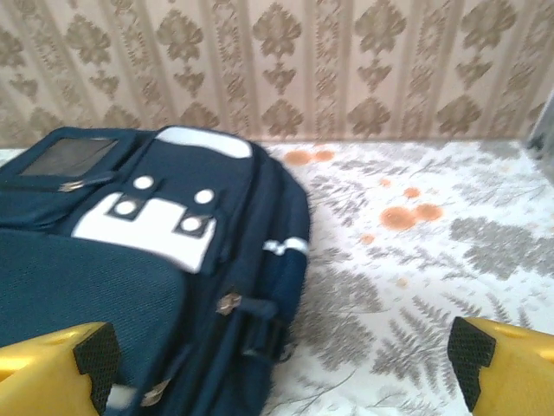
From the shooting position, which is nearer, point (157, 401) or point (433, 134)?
point (157, 401)

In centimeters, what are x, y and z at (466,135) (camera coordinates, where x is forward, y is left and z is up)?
(56.1, -31.2, 12.1)

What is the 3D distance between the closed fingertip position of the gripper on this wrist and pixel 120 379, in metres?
0.15

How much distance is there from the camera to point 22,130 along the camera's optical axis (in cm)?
61.1

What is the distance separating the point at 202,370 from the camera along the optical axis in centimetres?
21.3

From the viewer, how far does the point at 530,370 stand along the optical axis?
0.214 feet

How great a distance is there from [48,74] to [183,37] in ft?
0.79

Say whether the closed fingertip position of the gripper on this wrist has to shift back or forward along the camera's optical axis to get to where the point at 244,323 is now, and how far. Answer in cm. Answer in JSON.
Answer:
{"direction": "forward", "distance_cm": 15.4}

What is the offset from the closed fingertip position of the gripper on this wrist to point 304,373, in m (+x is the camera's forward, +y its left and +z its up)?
(0.194, -0.020, -0.106)

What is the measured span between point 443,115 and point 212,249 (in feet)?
1.49

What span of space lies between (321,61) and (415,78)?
145 millimetres

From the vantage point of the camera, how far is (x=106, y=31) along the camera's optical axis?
0.49 meters

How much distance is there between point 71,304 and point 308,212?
8.83 inches

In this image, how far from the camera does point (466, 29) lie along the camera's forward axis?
1.493ft

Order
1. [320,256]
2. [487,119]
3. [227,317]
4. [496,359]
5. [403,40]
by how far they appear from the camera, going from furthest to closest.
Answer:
[487,119]
[403,40]
[320,256]
[227,317]
[496,359]

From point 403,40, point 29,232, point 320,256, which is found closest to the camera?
point 29,232

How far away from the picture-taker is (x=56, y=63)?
0.53m

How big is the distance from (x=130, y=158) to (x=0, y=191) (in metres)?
0.12

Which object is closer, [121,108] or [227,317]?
[227,317]

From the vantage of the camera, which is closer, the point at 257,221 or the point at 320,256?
the point at 257,221

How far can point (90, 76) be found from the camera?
535 mm

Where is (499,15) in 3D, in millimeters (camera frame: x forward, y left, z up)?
(441, -291, 254)

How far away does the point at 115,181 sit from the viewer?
1.046 feet

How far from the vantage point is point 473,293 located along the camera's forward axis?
1.094ft

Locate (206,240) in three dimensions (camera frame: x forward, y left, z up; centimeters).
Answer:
(28.0, 6.1, -2.7)

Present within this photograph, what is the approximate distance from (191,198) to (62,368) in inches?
9.84

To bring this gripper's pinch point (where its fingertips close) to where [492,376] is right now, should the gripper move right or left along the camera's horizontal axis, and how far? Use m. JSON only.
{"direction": "right", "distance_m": 0.048}
